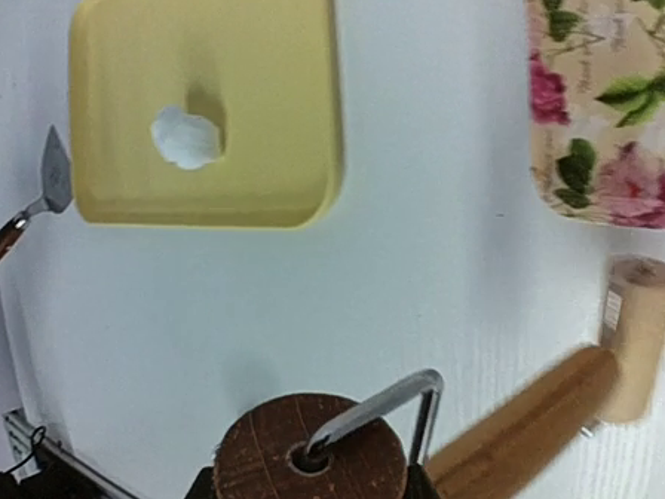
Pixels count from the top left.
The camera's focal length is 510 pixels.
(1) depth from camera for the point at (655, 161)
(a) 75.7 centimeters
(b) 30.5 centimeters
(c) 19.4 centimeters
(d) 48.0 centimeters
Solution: (c)
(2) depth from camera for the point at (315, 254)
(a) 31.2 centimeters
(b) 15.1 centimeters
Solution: (a)
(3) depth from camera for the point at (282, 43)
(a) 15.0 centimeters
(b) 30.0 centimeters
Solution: (b)
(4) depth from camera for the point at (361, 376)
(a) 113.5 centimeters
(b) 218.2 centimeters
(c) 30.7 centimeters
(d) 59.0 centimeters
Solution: (c)
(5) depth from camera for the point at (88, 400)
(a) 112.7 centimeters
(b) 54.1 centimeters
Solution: (b)
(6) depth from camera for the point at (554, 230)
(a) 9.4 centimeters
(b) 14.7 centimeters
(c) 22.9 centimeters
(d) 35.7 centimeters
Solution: (c)
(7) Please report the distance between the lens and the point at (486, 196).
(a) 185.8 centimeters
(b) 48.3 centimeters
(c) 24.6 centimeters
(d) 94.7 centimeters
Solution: (c)
